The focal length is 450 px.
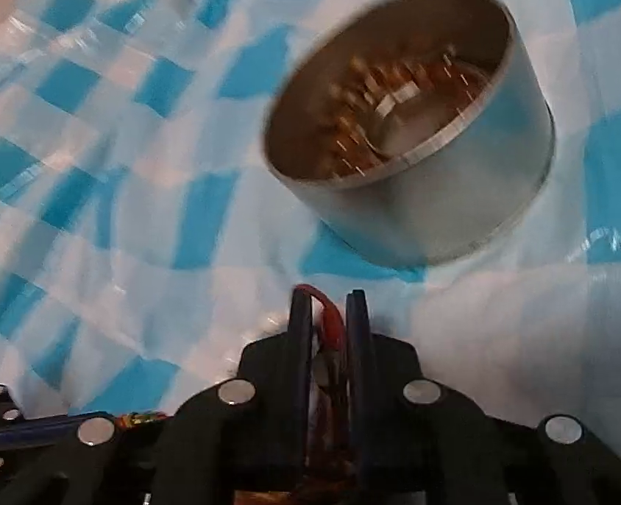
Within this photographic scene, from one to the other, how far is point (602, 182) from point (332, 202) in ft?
0.269

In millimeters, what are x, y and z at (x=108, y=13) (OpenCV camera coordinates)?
(-231, -259, 419)

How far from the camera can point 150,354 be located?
0.721 feet

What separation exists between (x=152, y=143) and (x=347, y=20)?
0.183m

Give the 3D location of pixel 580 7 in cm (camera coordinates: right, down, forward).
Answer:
(11.5, -10.1, 14.6)

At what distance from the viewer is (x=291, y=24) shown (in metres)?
0.270

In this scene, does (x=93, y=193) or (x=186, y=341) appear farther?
(x=93, y=193)

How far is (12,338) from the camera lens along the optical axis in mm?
307

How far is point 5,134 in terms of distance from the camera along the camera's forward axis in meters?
0.367

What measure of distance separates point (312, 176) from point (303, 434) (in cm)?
11.7

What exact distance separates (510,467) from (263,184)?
0.178 m

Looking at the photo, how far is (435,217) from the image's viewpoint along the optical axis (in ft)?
0.425

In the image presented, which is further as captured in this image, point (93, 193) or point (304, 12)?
point (93, 193)

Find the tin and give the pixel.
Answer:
(410, 136)

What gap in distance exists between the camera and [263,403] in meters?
0.084

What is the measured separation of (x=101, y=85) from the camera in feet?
1.340

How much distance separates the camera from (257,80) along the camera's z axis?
0.265m

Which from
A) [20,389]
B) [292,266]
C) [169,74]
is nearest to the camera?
[292,266]
